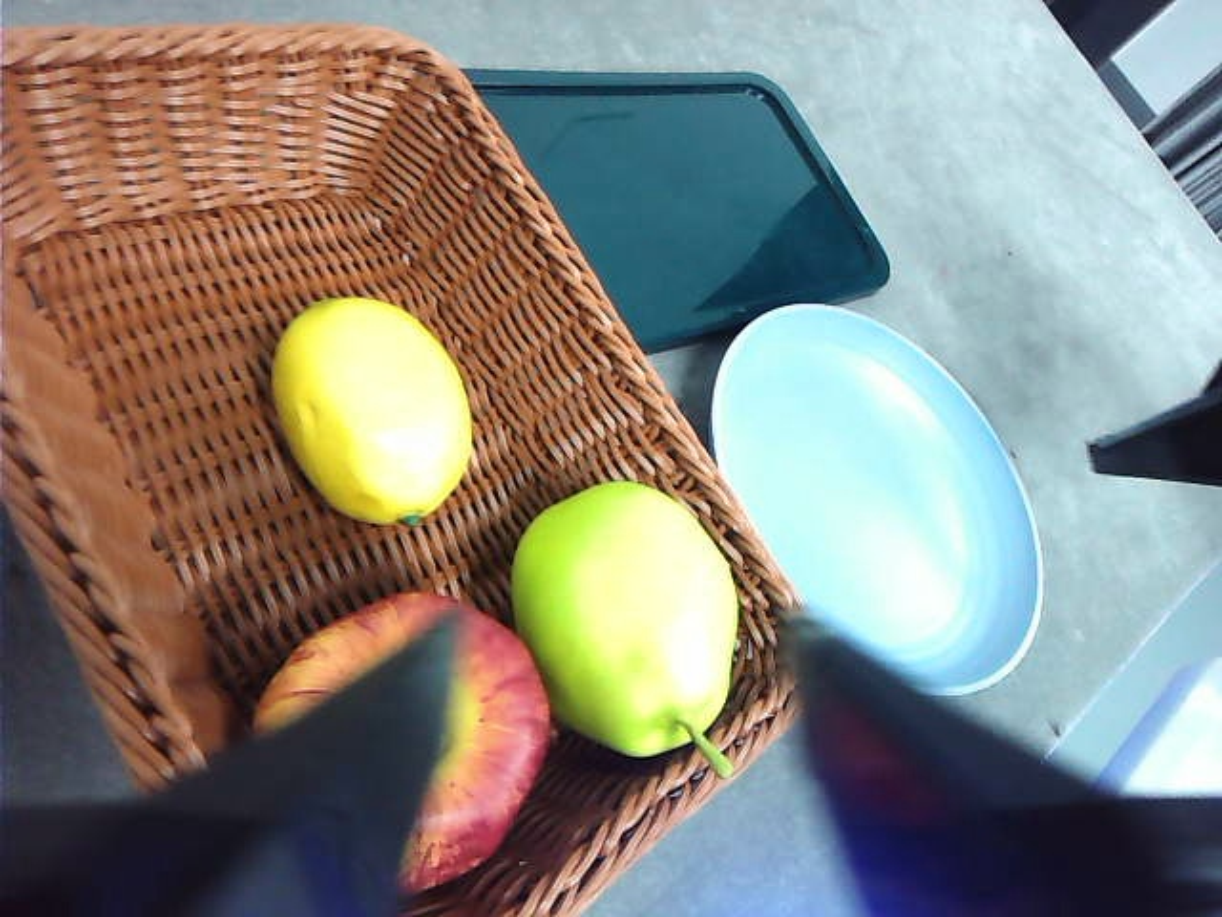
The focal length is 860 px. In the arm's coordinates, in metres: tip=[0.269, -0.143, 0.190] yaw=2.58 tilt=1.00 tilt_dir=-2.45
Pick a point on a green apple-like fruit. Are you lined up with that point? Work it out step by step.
Green apple-like fruit: pixel (623, 612)
Where the gripper would land if lowered vertically: (366, 849)
Error right in the image: about 0.048 m
Error up in the image: about 0.055 m
Image right, in the arm's axes = (cos(yaw), sin(yaw)) = (cos(2.58), sin(2.58)) = (-0.846, 0.533)
Image up, in the arm's axes = (-sin(yaw), cos(yaw)) = (-0.533, -0.846)
Move = error right * image right + error up * image up = 0.048 * (-0.846, 0.533) + 0.055 * (-0.533, -0.846) = (-0.070, -0.021) m
New position = tip + move = (0.269, -0.143) + (-0.070, -0.021) = (0.199, -0.164) m
Distance to move = sqrt((-0.070)^2 + (-0.021)^2) = 0.073 m
Lined up (within 0.02 m)? 0.073 >= 0.02, so no
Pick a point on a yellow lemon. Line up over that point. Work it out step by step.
Yellow lemon: pixel (375, 407)
Where the gripper would land if lowered vertically: (366, 849)
Error right in the image: about -0.029 m
Error up in the image: about 0.110 m
Image right, in the arm's axes = (cos(yaw), sin(yaw)) = (cos(2.58), sin(2.58)) = (-0.846, 0.533)
Image up, in the arm's axes = (-sin(yaw), cos(yaw)) = (-0.533, -0.846)
Move = error right * image right + error up * image up = -0.029 * (-0.846, 0.533) + 0.110 * (-0.533, -0.846) = (-0.034, -0.109) m
New position = tip + move = (0.269, -0.143) + (-0.034, -0.109) = (0.235, -0.252) m
Distance to move = sqrt((-0.034)^2 + (-0.109)^2) = 0.114 m
Lined up to begin with (within 0.02 m)? 0.114 >= 0.02, so no
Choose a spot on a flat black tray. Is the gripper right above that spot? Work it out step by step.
Flat black tray: pixel (669, 190)
Where the gripper would land if lowered vertically: (366, 849)
Error right in the image: about 0.105 m
Error up in the image: about 0.327 m
Image right, in the arm's axes = (cos(yaw), sin(yaw)) = (cos(2.58), sin(2.58)) = (-0.846, 0.533)
Image up, in the arm's axes = (-sin(yaw), cos(yaw)) = (-0.533, -0.846)
Move = error right * image right + error up * image up = 0.105 * (-0.846, 0.533) + 0.327 * (-0.533, -0.846) = (-0.263, -0.221) m
New position = tip + move = (0.269, -0.143) + (-0.263, -0.221) = (0.006, -0.364) m
Distance to move = sqrt((-0.263)^2 + (-0.221)^2) = 0.344 m
Lined up (within 0.02 m)? 0.344 >= 0.02, so no
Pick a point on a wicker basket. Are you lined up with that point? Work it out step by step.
Wicker basket: pixel (189, 136)
Where the gripper would land if lowered vertically: (366, 849)
Error right in the image: about -0.104 m
Error up in the image: about 0.216 m
Image right, in the arm's axes = (cos(yaw), sin(yaw)) = (cos(2.58), sin(2.58)) = (-0.846, 0.533)
Image up, in the arm's axes = (-sin(yaw), cos(yaw)) = (-0.533, -0.846)
Move = error right * image right + error up * image up = -0.104 * (-0.846, 0.533) + 0.216 * (-0.533, -0.846) = (-0.027, -0.238) m
New position = tip + move = (0.269, -0.143) + (-0.027, -0.238) = (0.242, -0.381) m
Distance to move = sqrt((-0.027)^2 + (-0.238)^2) = 0.240 m
Lined up (within 0.02 m)? 0.240 >= 0.02, so no
